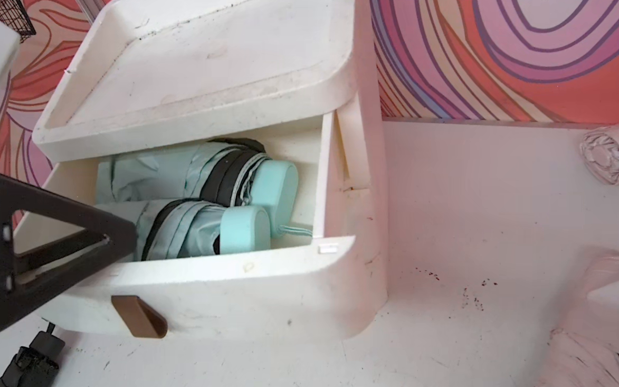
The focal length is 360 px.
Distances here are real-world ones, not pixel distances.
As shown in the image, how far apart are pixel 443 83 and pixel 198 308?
481mm

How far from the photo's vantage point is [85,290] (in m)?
0.203

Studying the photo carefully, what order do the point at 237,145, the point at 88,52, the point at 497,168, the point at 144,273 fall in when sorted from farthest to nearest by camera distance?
1. the point at 497,168
2. the point at 88,52
3. the point at 237,145
4. the point at 144,273

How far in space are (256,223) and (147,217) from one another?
86 mm

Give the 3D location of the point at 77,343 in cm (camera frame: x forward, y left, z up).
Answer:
(43.4, 31.8, -19.1)

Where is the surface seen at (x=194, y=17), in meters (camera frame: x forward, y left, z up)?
(0.372, 0.123, 0.170)

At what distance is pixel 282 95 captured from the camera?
0.732 ft

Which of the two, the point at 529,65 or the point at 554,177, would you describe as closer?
the point at 554,177

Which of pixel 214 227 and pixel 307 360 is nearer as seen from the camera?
pixel 214 227

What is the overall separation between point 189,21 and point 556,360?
430mm

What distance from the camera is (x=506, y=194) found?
0.442 m

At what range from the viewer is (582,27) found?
1.482ft

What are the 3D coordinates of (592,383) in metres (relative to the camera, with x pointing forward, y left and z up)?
(0.271, -0.197, -0.126)

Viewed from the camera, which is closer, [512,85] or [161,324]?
[161,324]

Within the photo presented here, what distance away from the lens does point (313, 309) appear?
7.49 inches

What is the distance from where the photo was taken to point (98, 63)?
1.132ft

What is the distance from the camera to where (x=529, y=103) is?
0.523 meters

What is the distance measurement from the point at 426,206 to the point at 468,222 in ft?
0.164

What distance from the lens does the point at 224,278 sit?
0.178 m

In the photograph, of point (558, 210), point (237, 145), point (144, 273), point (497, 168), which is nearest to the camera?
point (144, 273)

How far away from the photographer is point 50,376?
39.5cm

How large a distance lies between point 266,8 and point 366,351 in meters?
0.316

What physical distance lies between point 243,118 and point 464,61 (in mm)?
396
